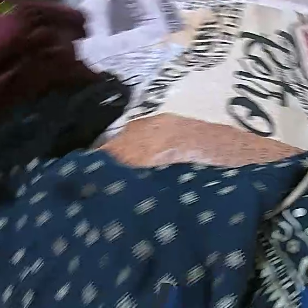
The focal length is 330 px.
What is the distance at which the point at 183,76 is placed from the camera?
446 millimetres

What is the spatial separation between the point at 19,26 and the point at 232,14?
0.38m

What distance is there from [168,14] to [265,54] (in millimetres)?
240

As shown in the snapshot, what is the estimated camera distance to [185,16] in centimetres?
60.7

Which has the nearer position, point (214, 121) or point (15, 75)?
point (15, 75)

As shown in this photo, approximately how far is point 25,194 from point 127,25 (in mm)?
422

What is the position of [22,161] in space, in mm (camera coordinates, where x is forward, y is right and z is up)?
(380, -159, -3)

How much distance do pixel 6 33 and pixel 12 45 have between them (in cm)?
1.6

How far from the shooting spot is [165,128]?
36.9 cm

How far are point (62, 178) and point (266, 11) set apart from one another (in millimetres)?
440

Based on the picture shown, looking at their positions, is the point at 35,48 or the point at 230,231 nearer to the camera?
the point at 230,231

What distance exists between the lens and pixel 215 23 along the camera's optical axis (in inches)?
21.64

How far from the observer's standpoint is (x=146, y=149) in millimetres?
360

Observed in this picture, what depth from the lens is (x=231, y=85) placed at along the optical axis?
394 millimetres

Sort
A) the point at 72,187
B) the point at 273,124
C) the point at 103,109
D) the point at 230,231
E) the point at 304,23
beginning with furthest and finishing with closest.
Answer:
the point at 304,23, the point at 103,109, the point at 273,124, the point at 72,187, the point at 230,231

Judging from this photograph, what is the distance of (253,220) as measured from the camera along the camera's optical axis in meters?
0.22

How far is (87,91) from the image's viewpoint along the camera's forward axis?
439mm

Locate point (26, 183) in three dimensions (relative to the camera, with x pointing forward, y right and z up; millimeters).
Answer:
(332, -136, -26)

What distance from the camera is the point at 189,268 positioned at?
208mm

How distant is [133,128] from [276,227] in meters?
0.22

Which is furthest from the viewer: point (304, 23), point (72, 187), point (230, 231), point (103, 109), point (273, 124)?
point (304, 23)

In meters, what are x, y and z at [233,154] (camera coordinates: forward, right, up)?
(0.327, 0.079, 0.000)

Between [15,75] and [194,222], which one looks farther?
[15,75]
